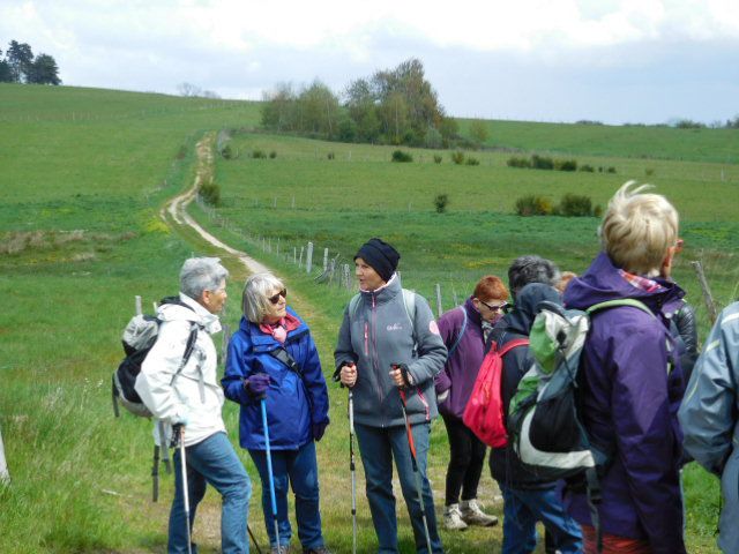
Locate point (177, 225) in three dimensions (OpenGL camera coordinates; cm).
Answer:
(-938, 251, -4716)

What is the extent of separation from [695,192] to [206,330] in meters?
75.7

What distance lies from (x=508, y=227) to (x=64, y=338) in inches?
1552

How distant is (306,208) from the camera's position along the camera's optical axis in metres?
66.9

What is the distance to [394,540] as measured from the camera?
6.16 m

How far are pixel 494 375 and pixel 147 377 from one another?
187cm

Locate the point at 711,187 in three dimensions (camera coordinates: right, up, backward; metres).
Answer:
(27.87, 7.28, -78.69)

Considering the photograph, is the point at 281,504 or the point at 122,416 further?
the point at 122,416

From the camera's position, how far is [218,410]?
564 centimetres

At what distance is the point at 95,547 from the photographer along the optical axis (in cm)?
595

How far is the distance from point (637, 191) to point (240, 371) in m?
3.07

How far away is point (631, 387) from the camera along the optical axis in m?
3.55

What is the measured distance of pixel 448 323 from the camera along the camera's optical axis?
23.3 feet

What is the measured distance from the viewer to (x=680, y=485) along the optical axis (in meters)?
3.66

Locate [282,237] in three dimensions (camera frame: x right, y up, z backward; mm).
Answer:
(-4219, 1928, -46781)

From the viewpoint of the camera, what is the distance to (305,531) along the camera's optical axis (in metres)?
6.37

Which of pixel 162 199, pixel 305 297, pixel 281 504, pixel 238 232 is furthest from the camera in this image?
pixel 162 199

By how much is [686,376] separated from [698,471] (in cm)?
420

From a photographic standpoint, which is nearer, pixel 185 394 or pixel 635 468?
pixel 635 468

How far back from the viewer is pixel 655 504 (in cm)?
355

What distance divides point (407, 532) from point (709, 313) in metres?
4.23

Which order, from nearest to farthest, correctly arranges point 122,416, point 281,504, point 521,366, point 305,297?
point 521,366 → point 281,504 → point 122,416 → point 305,297
